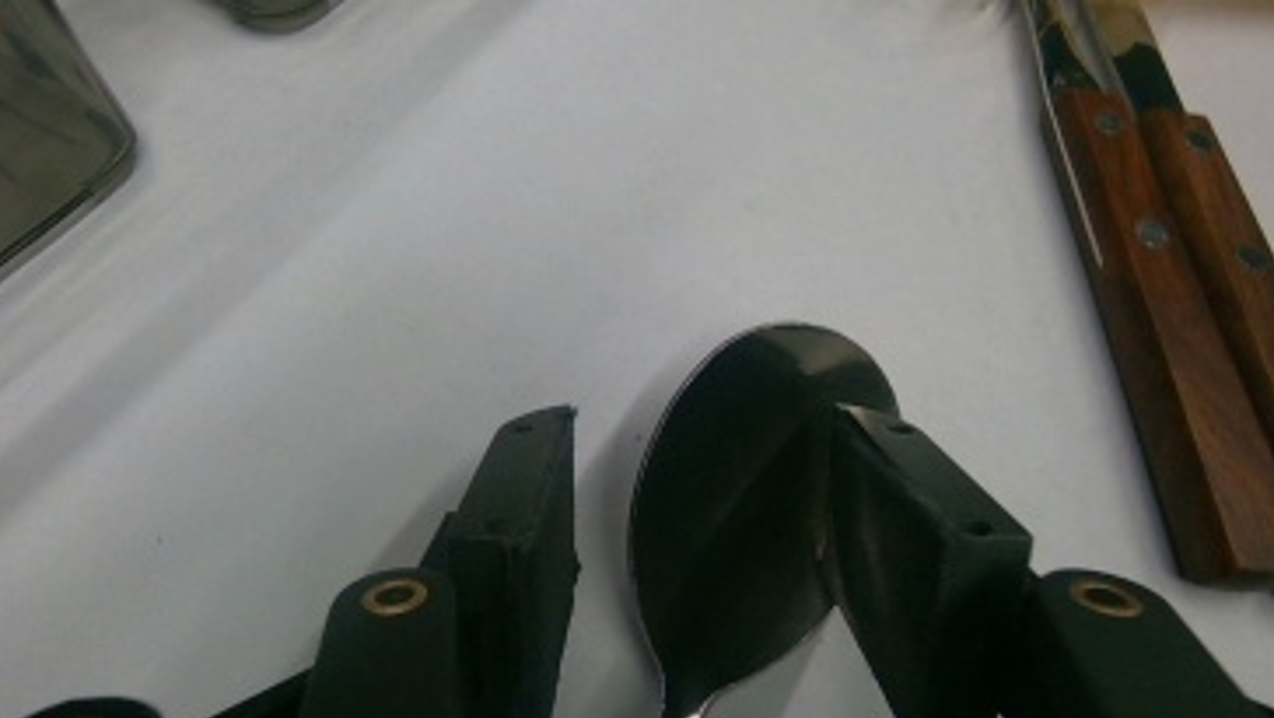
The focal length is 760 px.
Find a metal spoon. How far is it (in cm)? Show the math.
Position in the image: (729, 523)
Opposite edges: (633, 551), (822, 613)
Span in pixels = √((822 − 633)² + (613 − 551)²) = 199 px
Actual span ≈ 2.5 cm
Depth = focal length × actual span ÷ span in pixels = 760 × 2.5 ÷ 199 = 9.5 cm
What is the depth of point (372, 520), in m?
0.109
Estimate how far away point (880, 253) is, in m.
0.139
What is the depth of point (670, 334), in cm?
12.7
